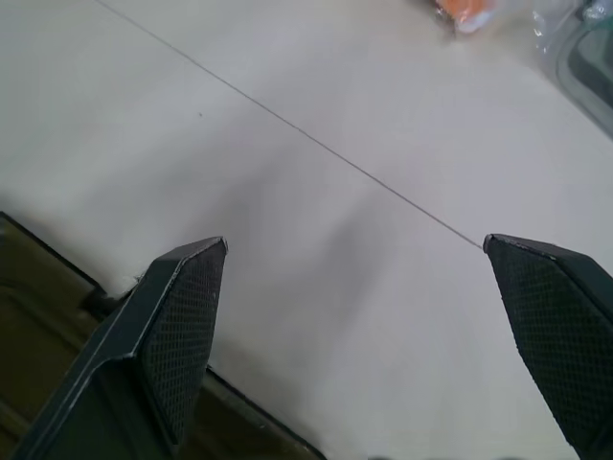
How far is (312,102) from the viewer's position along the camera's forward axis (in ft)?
0.78

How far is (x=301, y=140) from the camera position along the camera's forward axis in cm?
22.3

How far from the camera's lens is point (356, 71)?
0.26m

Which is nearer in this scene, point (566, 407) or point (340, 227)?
point (566, 407)

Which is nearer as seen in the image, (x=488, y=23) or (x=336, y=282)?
(x=336, y=282)

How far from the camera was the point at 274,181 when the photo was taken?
0.675 feet

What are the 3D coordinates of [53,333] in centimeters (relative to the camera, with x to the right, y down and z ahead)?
(-9.9, 4.1, 14.8)

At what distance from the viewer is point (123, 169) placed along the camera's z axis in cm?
18.9

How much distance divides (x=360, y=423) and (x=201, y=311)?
4.23 inches

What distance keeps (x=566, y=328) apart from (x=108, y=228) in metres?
0.17

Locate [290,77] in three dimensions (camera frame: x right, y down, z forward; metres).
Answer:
(-0.008, -0.098, 0.245)

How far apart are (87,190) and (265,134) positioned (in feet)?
0.32

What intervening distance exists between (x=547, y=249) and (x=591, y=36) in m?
0.25

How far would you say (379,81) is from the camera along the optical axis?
259mm

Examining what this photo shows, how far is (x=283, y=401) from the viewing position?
152 millimetres

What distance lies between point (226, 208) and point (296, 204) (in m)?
0.04

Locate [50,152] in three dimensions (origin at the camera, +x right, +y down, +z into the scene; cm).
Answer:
(-12.5, -3.8, 18.6)

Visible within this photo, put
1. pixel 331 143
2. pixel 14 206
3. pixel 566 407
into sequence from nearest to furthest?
pixel 566 407, pixel 14 206, pixel 331 143

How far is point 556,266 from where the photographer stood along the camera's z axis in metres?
0.07

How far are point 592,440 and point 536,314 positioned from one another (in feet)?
0.08

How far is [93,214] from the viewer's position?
174 millimetres

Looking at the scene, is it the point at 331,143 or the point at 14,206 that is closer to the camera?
the point at 14,206

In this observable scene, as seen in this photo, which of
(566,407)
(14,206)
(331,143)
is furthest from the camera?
(331,143)
